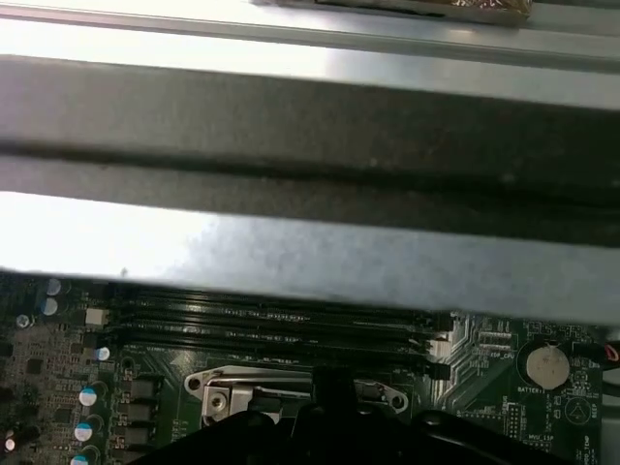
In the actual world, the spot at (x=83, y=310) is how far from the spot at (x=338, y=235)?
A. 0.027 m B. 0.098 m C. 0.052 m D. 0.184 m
D
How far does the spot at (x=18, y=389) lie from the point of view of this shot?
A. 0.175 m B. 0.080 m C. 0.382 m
A
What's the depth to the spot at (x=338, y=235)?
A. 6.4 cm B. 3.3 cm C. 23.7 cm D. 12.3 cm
B
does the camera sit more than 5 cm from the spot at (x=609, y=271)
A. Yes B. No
B
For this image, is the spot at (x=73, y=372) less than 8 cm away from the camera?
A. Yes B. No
B
